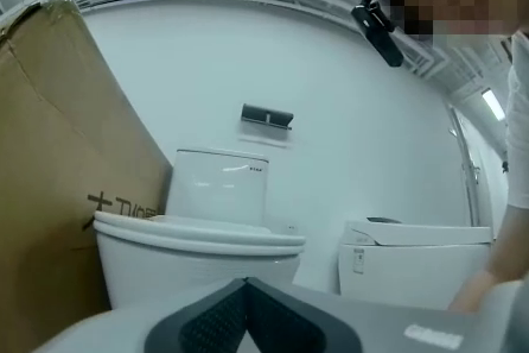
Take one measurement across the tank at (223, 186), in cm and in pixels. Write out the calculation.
Physical size: about 35.5 cm
Endpoints: (171, 180), (265, 191)
Size in pixels = sqrt((265 - 171)^2 + (191 - 180)^2) = 95 px
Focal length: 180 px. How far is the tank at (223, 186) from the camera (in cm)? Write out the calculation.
Distance = focal length * physical size / size in pixels = 180 * 35.5 / 95 = 67.3 cm
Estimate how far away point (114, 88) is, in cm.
26.8
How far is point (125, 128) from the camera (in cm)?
34.2
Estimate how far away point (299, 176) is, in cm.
98.6
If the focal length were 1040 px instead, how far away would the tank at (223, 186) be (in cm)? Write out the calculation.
Distance = focal length * physical size / size in pixels = 1040 * 35.5 / 95 = 388.6 cm
